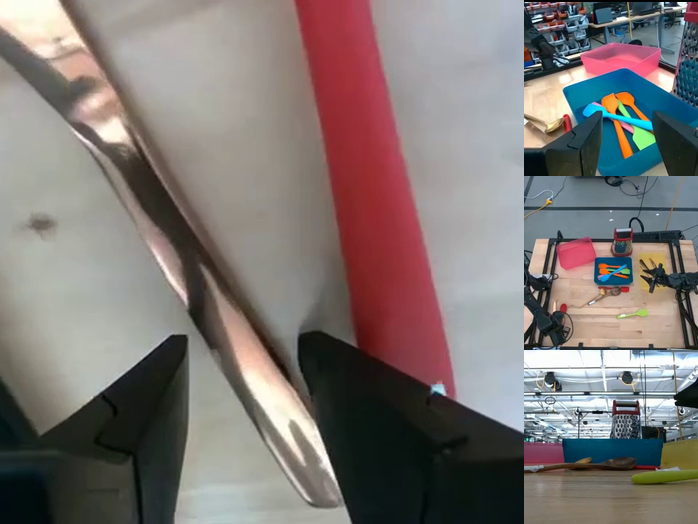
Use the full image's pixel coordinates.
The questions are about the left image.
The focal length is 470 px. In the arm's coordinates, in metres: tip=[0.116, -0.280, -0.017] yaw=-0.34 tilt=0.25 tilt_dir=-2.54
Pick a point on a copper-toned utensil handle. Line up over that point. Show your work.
Copper-toned utensil handle: pixel (154, 219)
Where the gripper would land: (245, 348)
Error right in the picture ≈ -0.019 m
Error up in the picture ≈ 0.033 m
Picture right, in the arm's axes = (cos(yaw), sin(yaw)) = (cos(-0.34), sin(-0.34)) = (0.943, -0.333)
Picture up, in the arm's axes = (-sin(yaw), cos(yaw)) = (0.333, 0.943)
Move = error right · picture right + error up · picture up = -0.019 · (0.943, -0.333) + 0.033 · (0.333, 0.943) = (-0.007, 0.037) m
New position = tip + move = (0.116, -0.280) + (-0.007, 0.037) = (0.109, -0.243) m
Distance to move = √((-0.007)² + 0.037²) = 0.038 m
Lined up before the move (within 0.02 m)? 0.038 ≥ 0.02, so no
